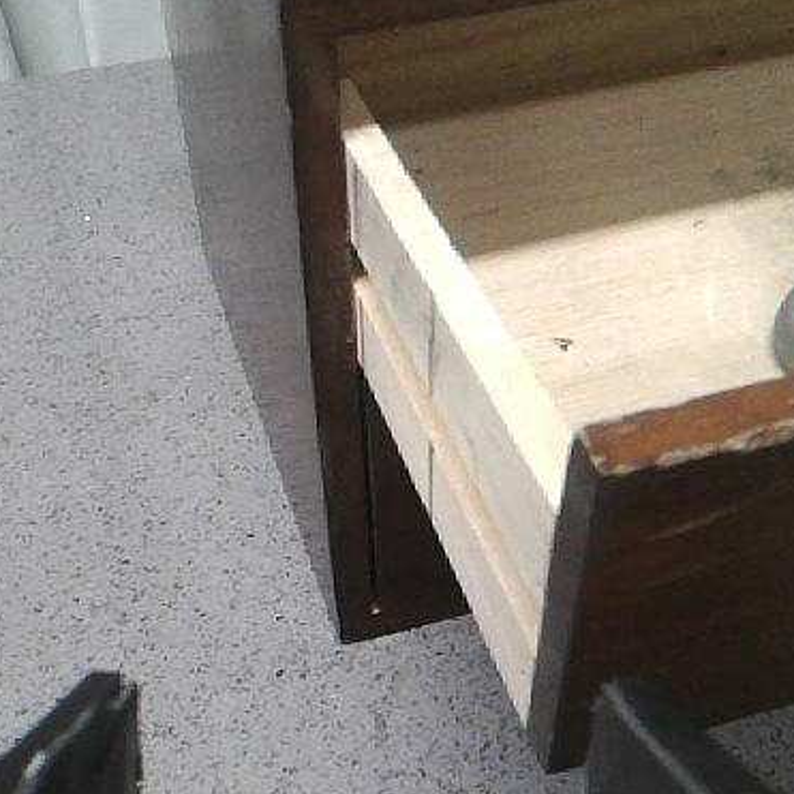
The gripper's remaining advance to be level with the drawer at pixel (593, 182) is 22.8 cm.
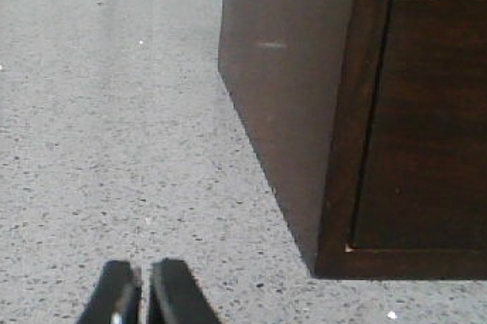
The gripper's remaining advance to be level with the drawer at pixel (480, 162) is 13.7 cm.
